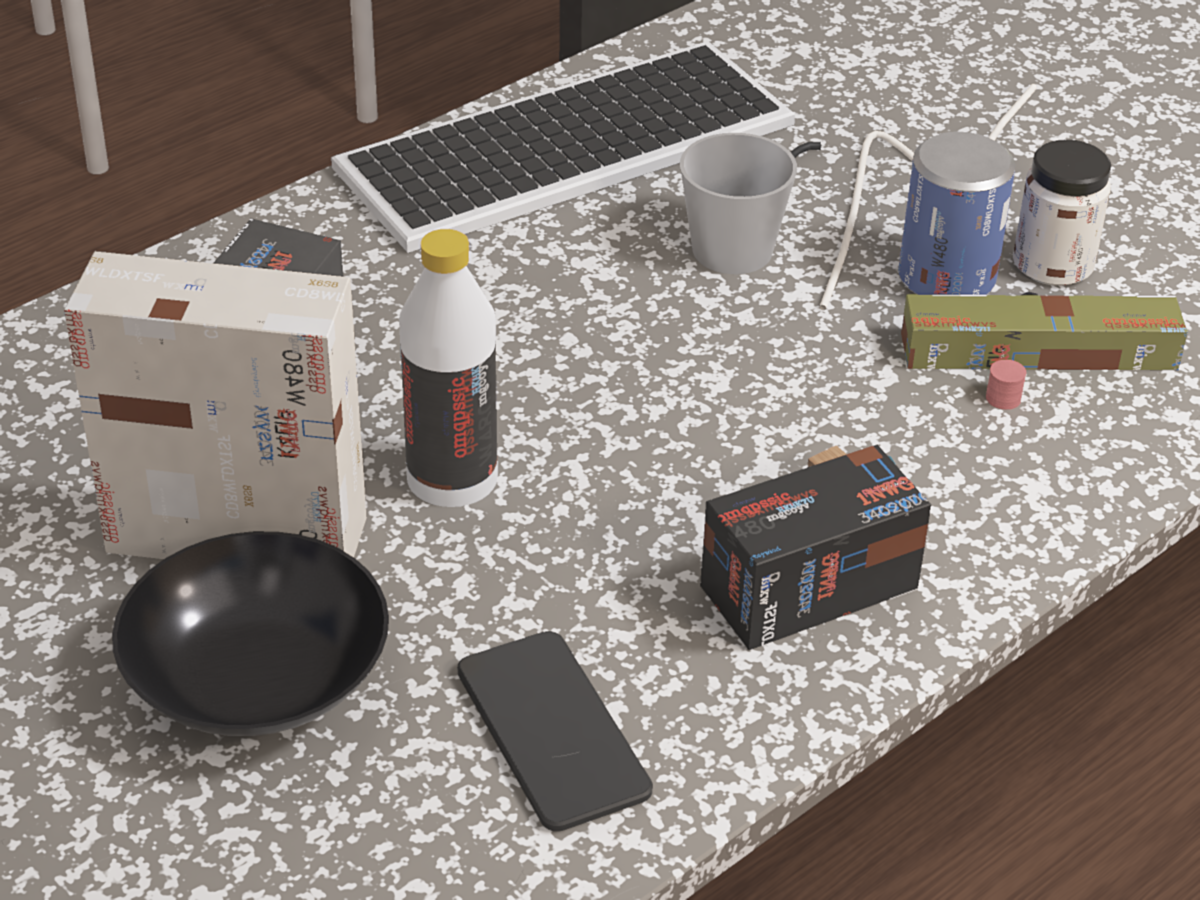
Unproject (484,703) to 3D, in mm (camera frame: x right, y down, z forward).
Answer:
(-70, 154, 1371)

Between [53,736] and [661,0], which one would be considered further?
[661,0]

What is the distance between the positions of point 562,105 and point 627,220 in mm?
146

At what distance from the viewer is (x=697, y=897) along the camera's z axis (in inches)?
85.58

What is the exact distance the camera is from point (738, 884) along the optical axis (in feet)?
7.173

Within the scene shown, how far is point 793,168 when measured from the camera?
1683 millimetres

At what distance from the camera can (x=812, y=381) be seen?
1.620 metres

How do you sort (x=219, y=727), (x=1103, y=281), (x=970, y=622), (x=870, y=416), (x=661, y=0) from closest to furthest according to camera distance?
(x=219, y=727) → (x=970, y=622) → (x=870, y=416) → (x=1103, y=281) → (x=661, y=0)

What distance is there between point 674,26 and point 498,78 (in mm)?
1306

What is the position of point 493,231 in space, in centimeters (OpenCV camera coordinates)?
(-8.2, -16.9, 174.9)

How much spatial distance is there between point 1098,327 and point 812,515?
33.3 centimetres

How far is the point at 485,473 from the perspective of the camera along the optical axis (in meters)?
1.509

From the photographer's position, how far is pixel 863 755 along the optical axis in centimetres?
137.4

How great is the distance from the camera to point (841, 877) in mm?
2195

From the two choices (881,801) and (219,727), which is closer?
(219,727)

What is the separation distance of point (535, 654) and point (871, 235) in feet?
1.712

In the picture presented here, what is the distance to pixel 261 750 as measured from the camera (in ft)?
4.432
